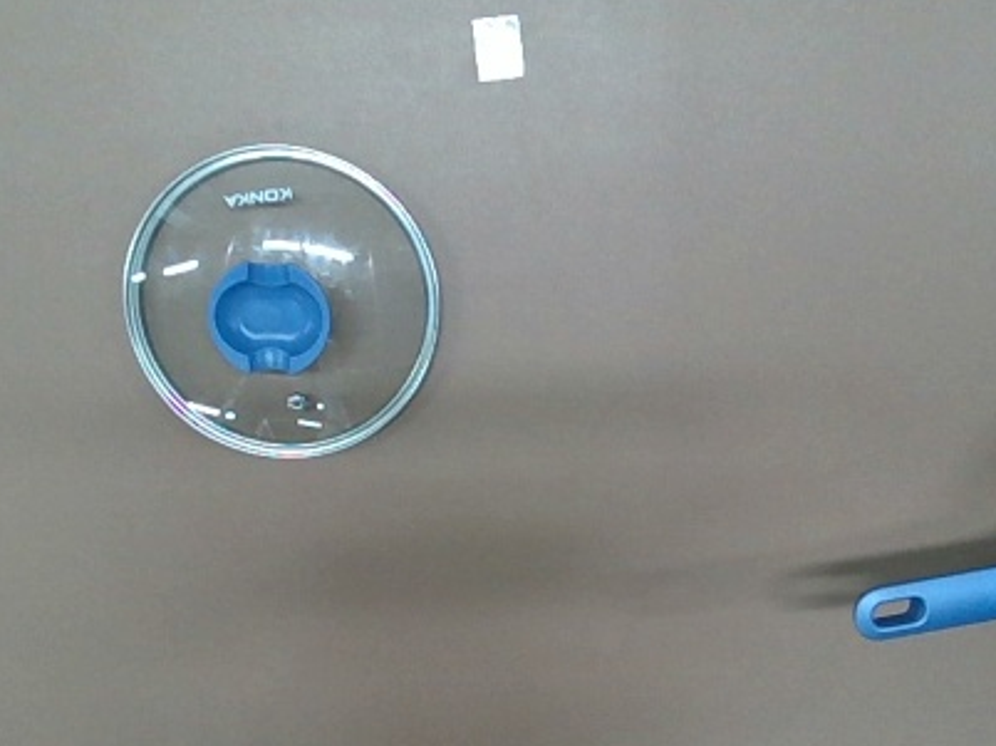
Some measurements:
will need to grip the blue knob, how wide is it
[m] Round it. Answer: Approx. 0.06 m.
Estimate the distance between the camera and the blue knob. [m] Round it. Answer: Approx. 0.48 m.
